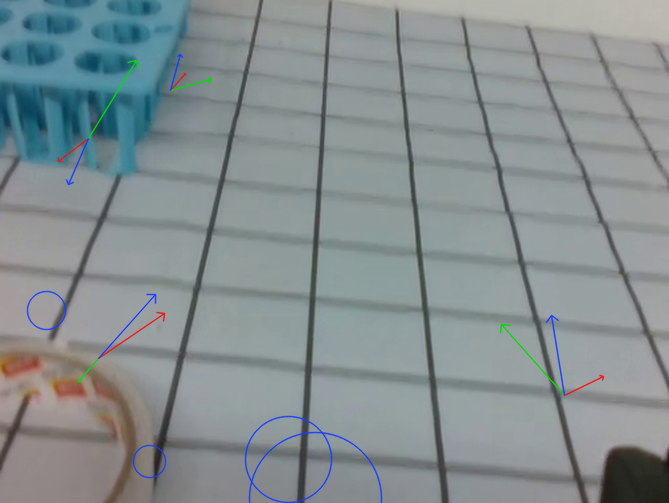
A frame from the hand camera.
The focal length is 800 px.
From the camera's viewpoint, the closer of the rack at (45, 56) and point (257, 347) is point (257, 347).
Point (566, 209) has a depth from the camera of 41.9 cm.
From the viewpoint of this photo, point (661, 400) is 31.7 cm away.
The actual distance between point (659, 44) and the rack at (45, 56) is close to 45.5 cm.
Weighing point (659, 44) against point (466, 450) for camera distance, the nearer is point (466, 450).
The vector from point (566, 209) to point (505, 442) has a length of 16.9 cm.
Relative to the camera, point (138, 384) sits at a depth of 28.7 cm.
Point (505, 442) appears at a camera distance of 28.9 cm.
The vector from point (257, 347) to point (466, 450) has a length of 8.8 cm.
